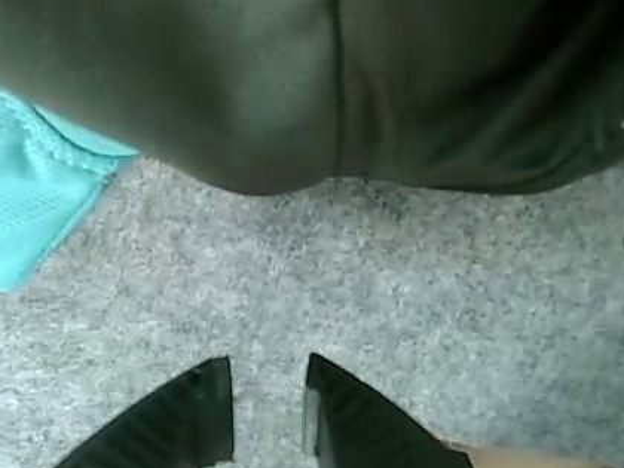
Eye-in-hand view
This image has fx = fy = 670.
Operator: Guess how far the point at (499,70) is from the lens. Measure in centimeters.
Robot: 10.8 cm
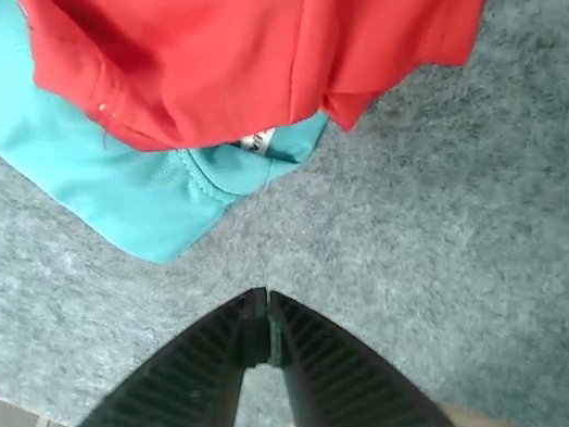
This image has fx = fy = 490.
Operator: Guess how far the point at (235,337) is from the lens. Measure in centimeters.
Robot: 10.9 cm
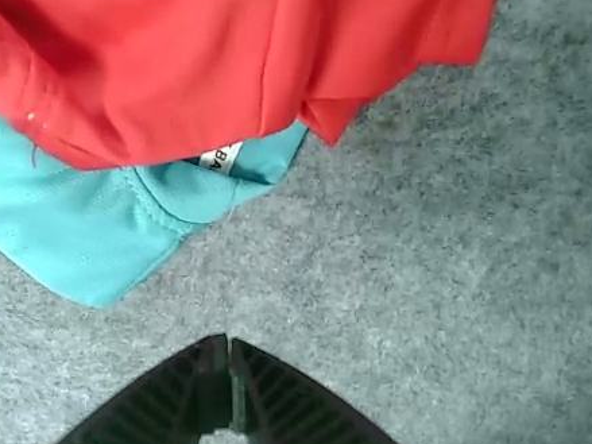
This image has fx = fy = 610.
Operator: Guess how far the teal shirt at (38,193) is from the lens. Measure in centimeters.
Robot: 16.8 cm
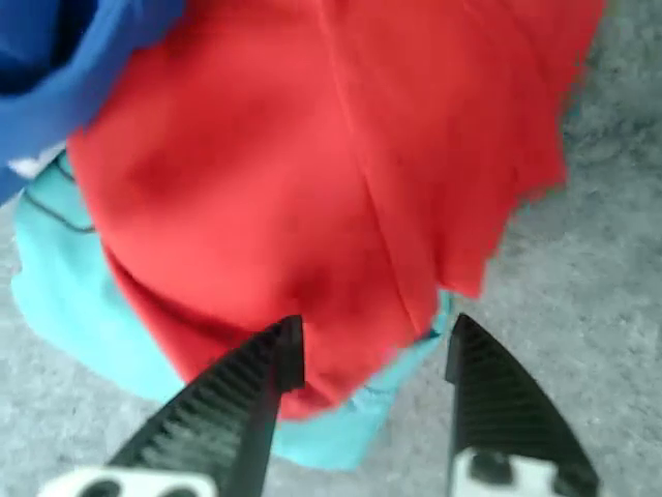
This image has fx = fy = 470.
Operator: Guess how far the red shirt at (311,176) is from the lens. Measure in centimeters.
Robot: 11.7 cm
